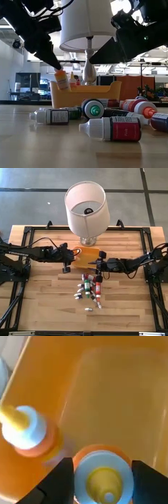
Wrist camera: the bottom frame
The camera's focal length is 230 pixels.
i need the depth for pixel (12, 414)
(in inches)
5.8 in
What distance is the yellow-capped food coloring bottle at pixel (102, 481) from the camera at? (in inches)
3.5 in
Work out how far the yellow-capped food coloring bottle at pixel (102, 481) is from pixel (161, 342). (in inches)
8.2 in
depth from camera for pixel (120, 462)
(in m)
0.092 m
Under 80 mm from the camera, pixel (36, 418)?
No
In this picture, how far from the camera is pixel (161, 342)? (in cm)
25.1 cm
